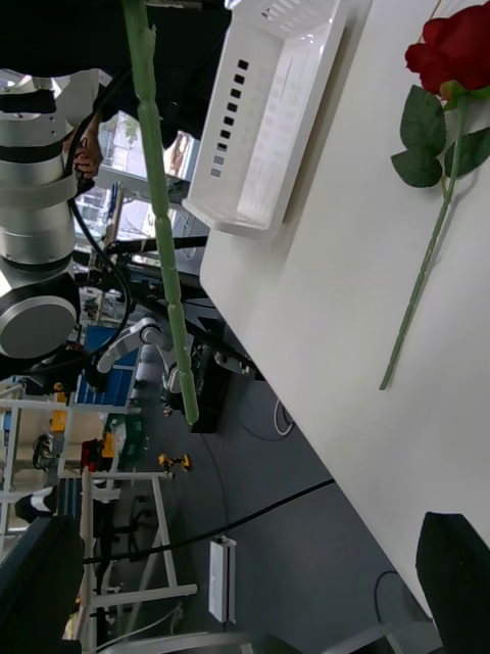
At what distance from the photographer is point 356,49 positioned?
0.54 metres

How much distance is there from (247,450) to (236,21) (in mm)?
1976

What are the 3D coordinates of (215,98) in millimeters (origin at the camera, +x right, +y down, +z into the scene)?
(-45, -436, 757)

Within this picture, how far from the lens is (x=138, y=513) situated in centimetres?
383.6

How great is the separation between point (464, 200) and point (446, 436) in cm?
21.0

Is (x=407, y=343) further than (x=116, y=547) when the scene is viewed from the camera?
No

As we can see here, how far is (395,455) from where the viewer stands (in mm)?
389

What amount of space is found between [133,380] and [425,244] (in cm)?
480.2

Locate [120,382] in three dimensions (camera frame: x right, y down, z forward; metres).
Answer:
(-1.399, 0.640, 4.729)

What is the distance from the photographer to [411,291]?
40.0 centimetres

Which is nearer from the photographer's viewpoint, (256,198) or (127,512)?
(256,198)

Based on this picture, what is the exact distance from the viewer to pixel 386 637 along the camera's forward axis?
1.836 ft

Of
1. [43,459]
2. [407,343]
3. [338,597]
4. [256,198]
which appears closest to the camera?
[407,343]

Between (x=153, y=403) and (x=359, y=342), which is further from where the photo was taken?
(x=153, y=403)

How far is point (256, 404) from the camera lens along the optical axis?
2.23 m

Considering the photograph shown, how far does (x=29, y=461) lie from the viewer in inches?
190.25

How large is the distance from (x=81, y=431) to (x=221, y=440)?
3.47m

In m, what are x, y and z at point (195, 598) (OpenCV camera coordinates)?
(-0.280, 1.709, 2.515)

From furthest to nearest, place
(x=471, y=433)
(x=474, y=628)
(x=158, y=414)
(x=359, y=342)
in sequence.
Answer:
(x=158, y=414), (x=359, y=342), (x=471, y=433), (x=474, y=628)

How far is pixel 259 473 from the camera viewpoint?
2098mm

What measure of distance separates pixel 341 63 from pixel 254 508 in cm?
201.0

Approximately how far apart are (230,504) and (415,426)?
2.21 m

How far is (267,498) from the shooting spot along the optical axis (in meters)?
1.99
